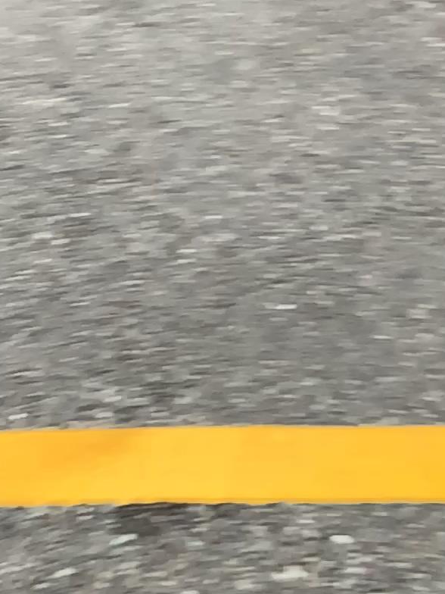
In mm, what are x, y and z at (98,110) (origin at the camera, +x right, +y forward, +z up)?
(-294, 2816, 442)

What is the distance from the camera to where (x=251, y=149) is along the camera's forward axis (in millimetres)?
2599

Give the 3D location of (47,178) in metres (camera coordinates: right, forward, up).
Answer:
(-0.38, 2.58, 0.26)

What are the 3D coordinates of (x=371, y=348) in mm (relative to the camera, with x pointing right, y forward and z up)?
(250, 2038, -86)

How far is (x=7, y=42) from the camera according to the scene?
3.20m

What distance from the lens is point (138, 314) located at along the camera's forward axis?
2.17 metres

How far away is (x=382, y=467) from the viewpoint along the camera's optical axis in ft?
5.95

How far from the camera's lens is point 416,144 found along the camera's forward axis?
2547 mm

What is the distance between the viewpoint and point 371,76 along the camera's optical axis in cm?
282

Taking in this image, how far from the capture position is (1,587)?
1713 millimetres

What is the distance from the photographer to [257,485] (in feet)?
5.96

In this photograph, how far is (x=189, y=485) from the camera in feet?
5.99
